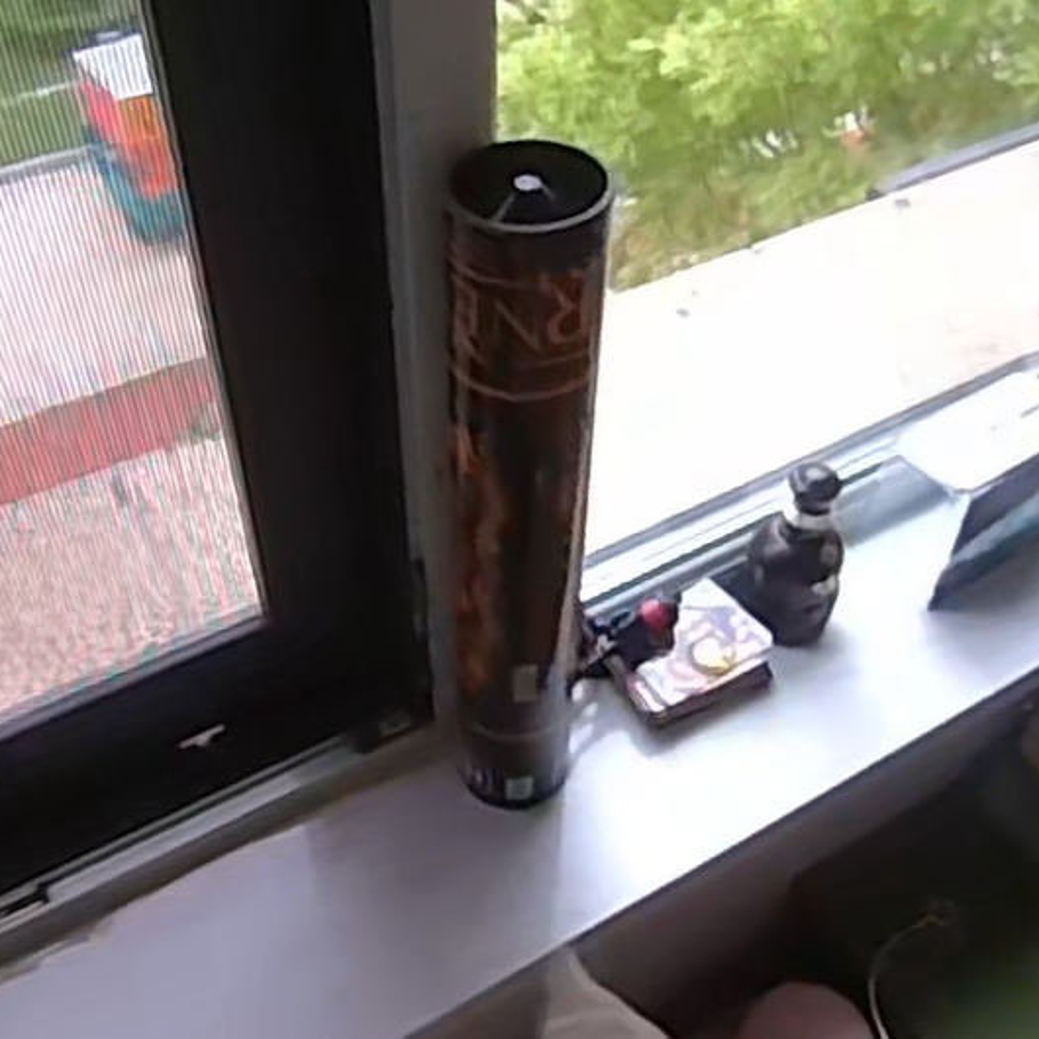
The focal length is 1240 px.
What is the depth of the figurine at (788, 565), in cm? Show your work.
Endpoints: (802, 464), (790, 647)
Real size: about 11.6 cm
Apparent size = sqrt((802 - 790)^2 + (647 - 464)^2) = 183 px
Depth = focal length * real size / apparent size = 1240 * 11.6 / 183 = 78.6 cm
